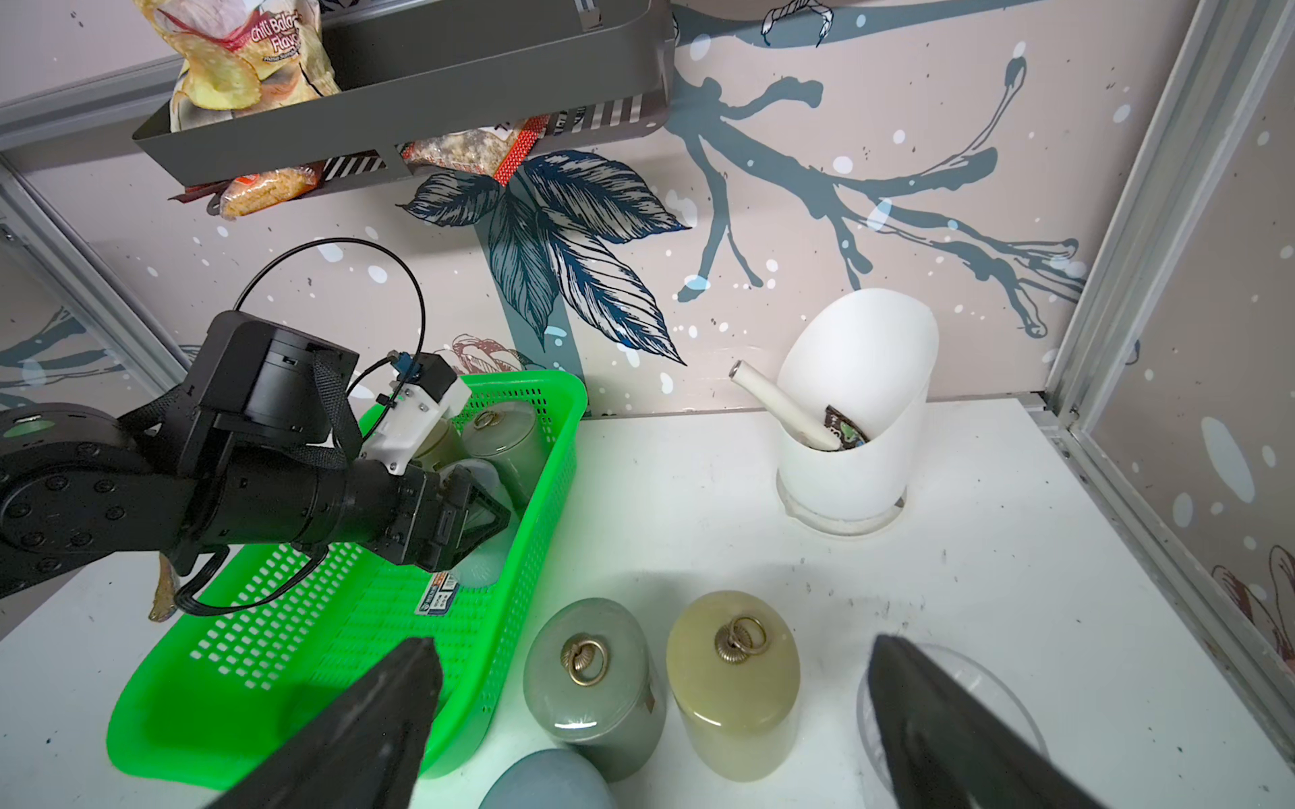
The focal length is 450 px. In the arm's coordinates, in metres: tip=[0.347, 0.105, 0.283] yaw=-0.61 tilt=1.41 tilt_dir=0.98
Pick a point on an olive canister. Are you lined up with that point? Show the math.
Olive canister: pixel (730, 650)
Where the gripper would land if it went straight down: below the picture
Gap right in the picture: about 0.023 m
Gap up in the picture: about 0.087 m
Picture right, in the arm's axes = (cos(yaw), sin(yaw)) = (cos(-0.61), sin(-0.61)) = (0.820, -0.573)
Picture up, in the arm's axes = (-sin(yaw), cos(yaw)) = (0.573, 0.820)
Move = gap right * picture right + gap up * picture up = 0.023 * (0.820, -0.573) + 0.087 * (0.573, 0.820) = (0.069, 0.058) m
New position = tip + move = (0.347, 0.105) + (0.069, 0.058) = (0.416, 0.163) m
Distance to move = sqrt(0.069^2 + 0.058^2) = 0.090 m
Lined up (within 0.02 m)? 0.090 >= 0.02, so no
